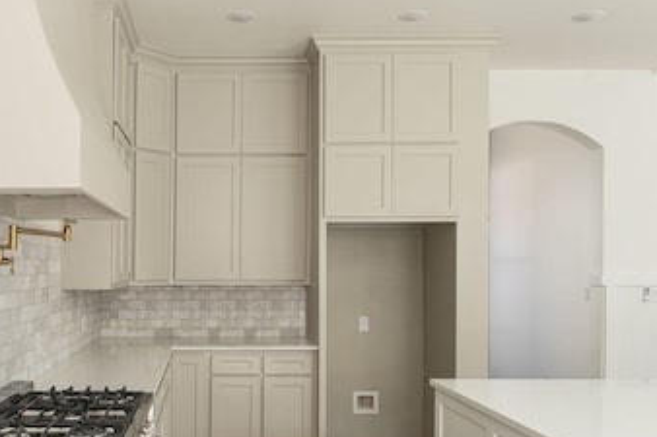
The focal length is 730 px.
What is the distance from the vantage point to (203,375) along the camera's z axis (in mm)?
4706

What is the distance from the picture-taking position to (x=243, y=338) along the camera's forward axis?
5131 mm

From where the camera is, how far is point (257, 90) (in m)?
5.13

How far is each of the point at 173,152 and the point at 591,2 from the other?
2.69 m

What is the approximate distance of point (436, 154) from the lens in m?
4.88

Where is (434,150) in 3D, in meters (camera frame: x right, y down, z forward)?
(0.66, -0.43, 4.87)

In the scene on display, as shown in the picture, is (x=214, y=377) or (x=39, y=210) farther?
(x=214, y=377)

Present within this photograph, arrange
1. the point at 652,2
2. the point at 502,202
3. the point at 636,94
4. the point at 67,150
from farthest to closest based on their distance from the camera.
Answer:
the point at 502,202 → the point at 636,94 → the point at 652,2 → the point at 67,150

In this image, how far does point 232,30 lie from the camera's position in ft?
14.7

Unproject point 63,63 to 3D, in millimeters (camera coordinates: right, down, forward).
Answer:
(-740, -435, 1984)

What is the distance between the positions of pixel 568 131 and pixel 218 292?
9.40ft

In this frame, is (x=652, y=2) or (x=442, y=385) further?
(x=652, y=2)

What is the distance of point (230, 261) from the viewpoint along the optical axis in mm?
5039

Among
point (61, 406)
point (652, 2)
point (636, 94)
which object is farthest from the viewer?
point (636, 94)

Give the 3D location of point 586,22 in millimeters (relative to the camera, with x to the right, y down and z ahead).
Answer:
(1501, -1156, 4649)

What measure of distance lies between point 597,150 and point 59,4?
460 centimetres

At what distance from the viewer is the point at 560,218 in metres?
6.39

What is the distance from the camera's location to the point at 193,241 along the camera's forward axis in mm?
4995

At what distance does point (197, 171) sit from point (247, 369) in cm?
141

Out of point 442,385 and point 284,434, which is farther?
point 284,434

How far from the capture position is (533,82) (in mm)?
5717

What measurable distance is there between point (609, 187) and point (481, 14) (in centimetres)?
198

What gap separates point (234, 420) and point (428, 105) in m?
2.40
